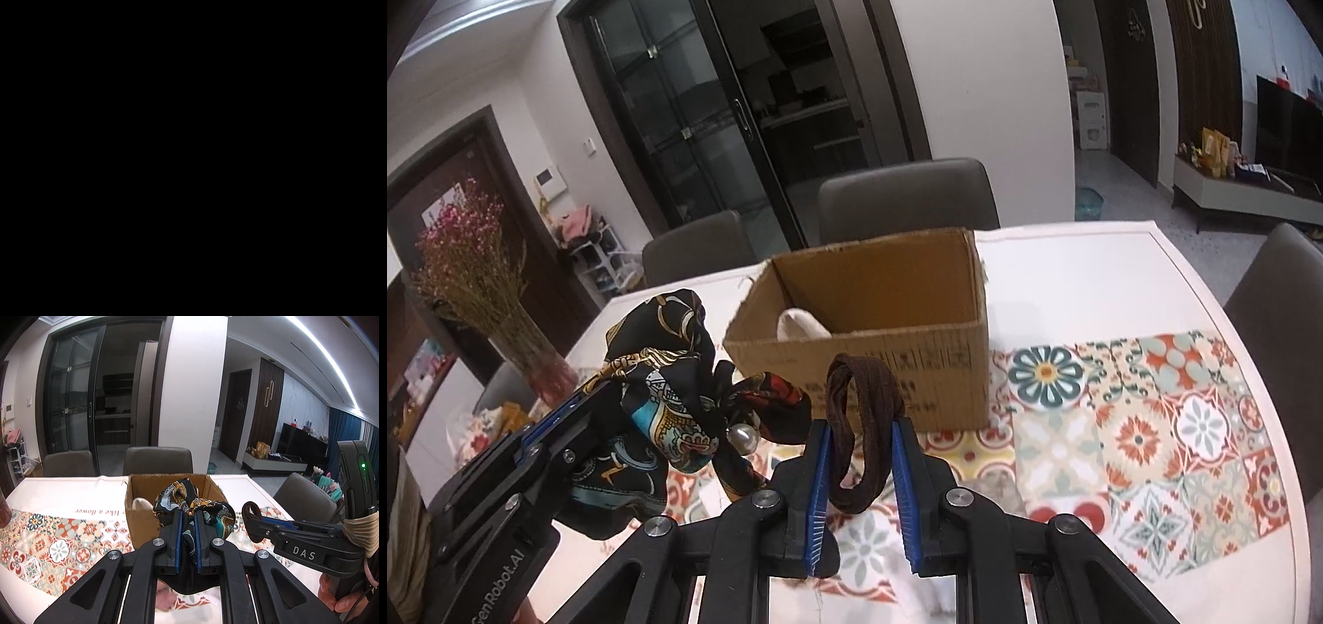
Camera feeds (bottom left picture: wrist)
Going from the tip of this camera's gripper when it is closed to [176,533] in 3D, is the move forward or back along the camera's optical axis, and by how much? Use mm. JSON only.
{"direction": "back", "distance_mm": 43}

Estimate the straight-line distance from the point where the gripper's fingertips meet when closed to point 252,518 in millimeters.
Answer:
95

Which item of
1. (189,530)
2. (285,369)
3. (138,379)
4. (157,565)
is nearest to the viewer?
(157,565)

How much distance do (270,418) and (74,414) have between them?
3170mm

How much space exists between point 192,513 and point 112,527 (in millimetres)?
385

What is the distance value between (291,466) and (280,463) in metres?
0.453

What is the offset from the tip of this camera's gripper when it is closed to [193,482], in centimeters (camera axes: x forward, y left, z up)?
(31.2, -1.6, 1.8)

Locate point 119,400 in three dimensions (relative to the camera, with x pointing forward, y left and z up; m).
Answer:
(2.963, 1.697, 1.886)

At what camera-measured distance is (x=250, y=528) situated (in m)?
0.157

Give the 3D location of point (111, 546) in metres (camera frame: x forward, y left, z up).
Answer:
(0.332, 0.212, -0.191)

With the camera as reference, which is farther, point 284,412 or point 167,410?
point 284,412

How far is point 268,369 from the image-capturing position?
1.860m

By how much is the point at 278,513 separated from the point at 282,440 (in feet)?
8.960

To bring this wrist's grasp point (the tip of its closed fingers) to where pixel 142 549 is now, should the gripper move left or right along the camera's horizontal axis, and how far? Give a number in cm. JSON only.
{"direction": "left", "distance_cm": 2.4}

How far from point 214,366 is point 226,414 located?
2.327 meters

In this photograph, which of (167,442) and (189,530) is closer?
(189,530)

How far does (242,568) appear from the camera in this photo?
0.181ft

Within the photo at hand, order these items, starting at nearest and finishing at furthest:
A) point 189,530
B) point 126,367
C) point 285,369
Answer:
point 189,530 < point 285,369 < point 126,367

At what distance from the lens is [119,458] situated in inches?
101.64

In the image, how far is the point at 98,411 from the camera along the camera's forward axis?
2.901 metres

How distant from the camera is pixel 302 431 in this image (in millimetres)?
2457

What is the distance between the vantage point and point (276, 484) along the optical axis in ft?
7.838

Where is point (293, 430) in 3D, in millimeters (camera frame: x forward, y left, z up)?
(2427, -2293, 1021)

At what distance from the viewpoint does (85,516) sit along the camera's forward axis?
402mm

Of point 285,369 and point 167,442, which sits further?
point 285,369

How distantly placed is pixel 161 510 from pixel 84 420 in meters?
1.702

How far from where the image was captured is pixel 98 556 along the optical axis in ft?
0.948
